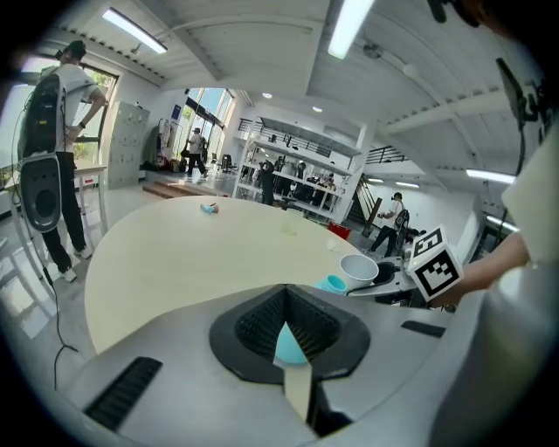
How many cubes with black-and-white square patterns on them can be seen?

There is one patterned cube in view.

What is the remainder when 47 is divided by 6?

The remainder is 5.

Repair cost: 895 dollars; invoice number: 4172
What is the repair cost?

895 dollars

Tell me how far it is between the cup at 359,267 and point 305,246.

My estimate is 27.6 centimeters.

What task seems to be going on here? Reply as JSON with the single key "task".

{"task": "handling cups on a table with grippers"}

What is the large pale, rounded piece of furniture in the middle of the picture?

A table

